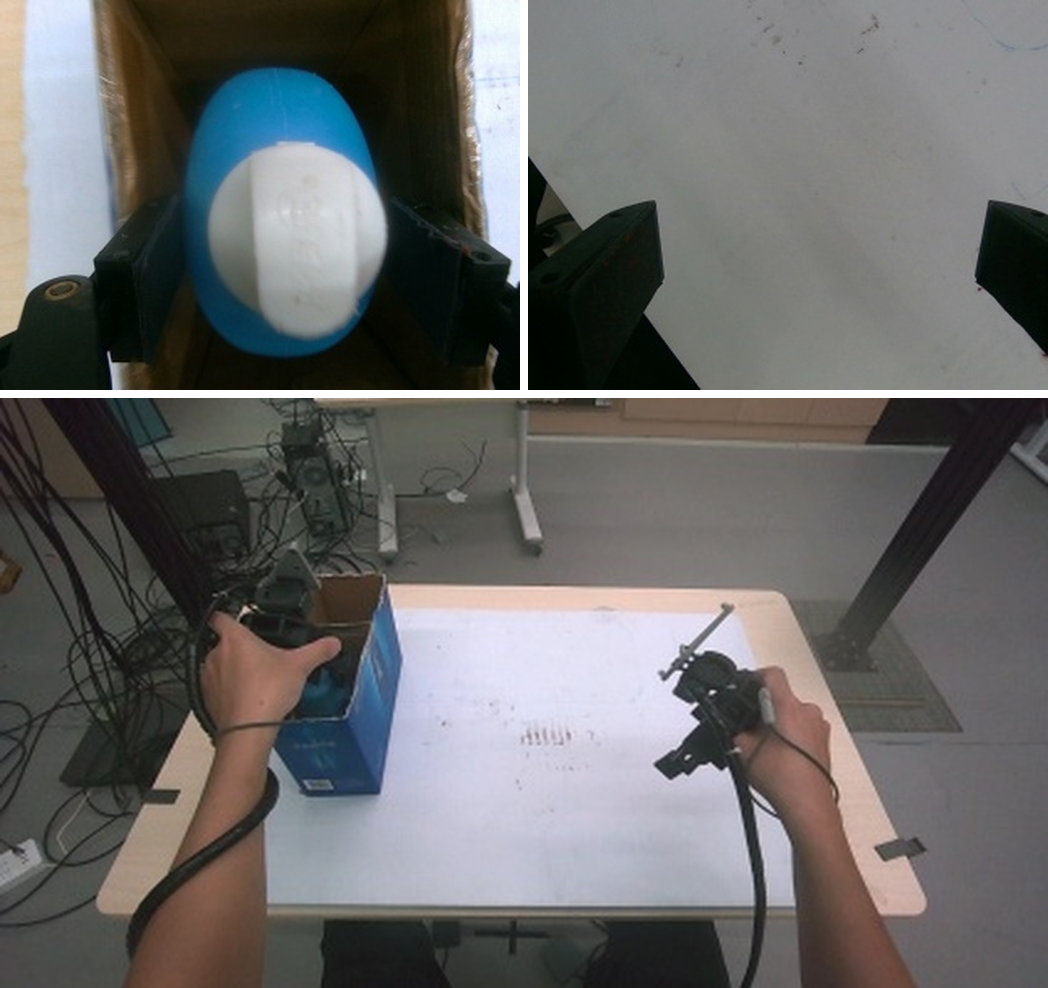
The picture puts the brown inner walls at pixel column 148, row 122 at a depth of 4.6in.
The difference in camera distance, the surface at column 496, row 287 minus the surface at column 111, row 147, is -1.0in.
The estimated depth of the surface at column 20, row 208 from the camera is 10.6in.
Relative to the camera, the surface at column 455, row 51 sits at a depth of 3.8in.
